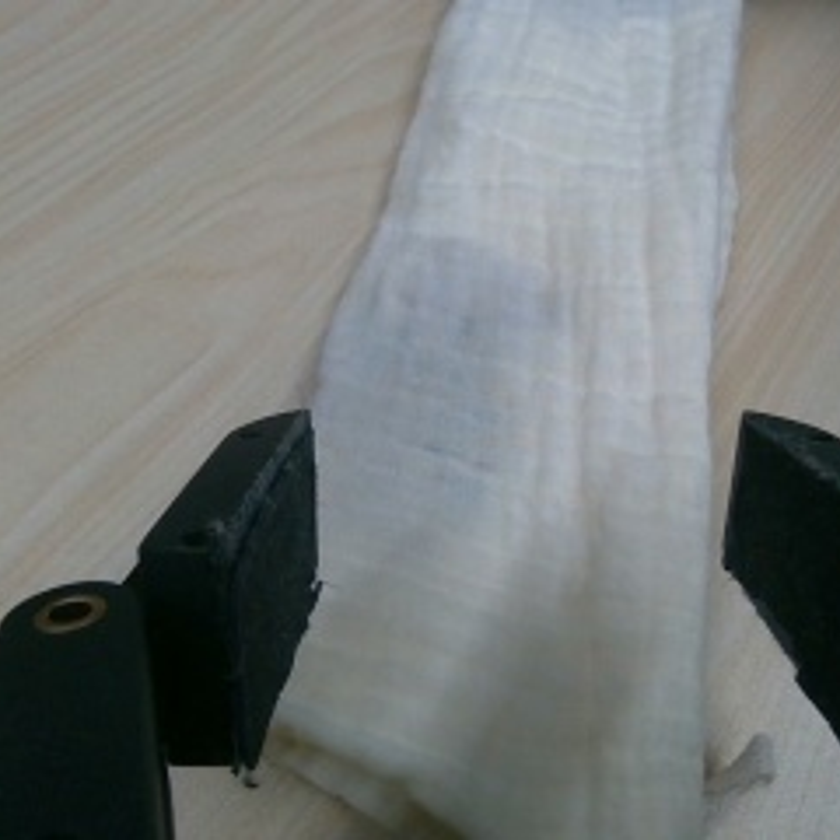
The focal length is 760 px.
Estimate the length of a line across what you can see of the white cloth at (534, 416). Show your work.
True span ~ 8.5 cm
Opposite edges: (316, 405), (704, 425)
Span in pixels = sqrt((704 - 316)**2 + (425 - 405)**2) = 389 px
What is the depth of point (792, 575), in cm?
8.7
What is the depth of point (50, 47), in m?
0.215
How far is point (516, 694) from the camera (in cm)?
13.6
